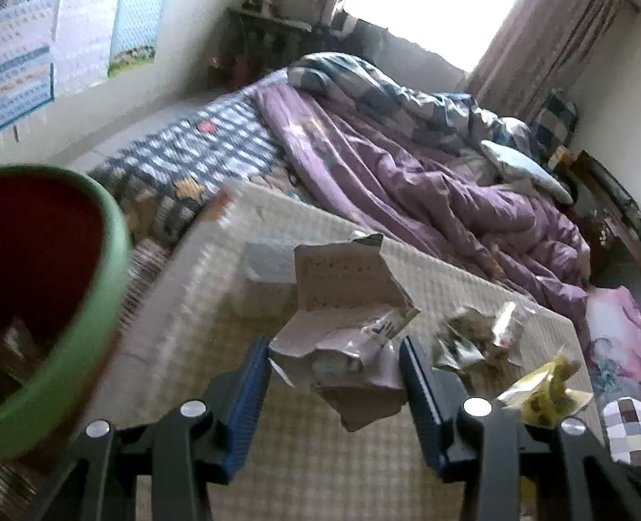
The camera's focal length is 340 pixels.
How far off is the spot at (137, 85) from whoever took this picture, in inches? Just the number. 61.3
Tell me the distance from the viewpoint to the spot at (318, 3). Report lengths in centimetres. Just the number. 200.3
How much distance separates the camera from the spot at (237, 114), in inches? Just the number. 45.4
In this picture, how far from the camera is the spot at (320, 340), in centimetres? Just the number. 10.1
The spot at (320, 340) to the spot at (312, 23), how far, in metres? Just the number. 2.736
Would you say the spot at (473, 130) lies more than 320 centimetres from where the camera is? no
